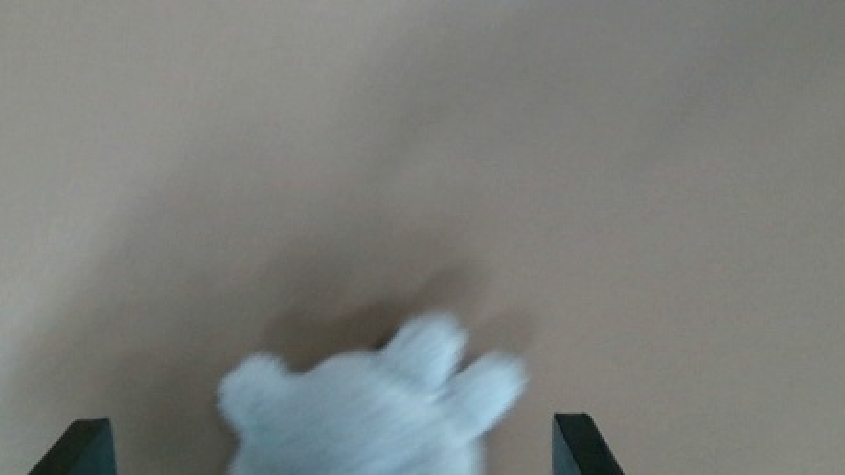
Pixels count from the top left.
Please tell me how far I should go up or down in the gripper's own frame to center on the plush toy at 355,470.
Down by 5 cm.
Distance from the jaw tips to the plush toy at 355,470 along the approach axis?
Roughly 7 cm.
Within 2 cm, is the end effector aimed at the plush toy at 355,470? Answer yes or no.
no
